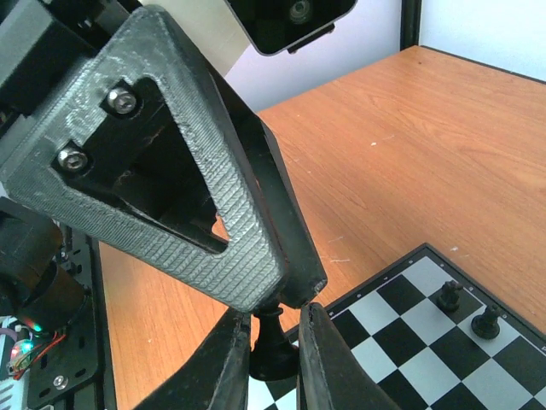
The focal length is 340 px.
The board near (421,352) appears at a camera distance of 27 cm.
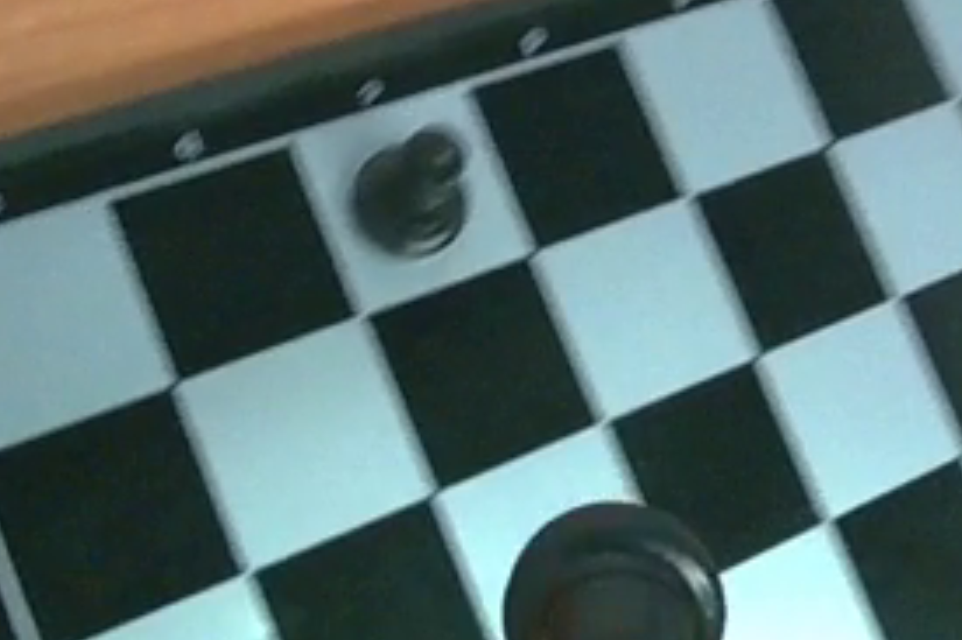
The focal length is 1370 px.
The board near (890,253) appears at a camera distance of 26 cm.
